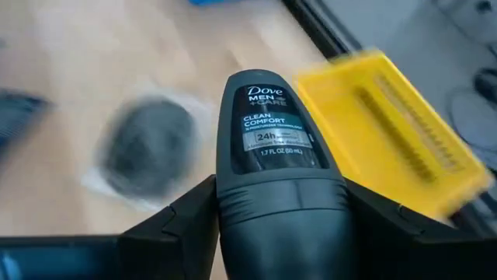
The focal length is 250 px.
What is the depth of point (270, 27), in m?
0.319
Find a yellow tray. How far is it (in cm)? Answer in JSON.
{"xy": [399, 152], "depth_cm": 25.6}
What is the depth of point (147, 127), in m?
0.222
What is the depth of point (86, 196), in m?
0.199
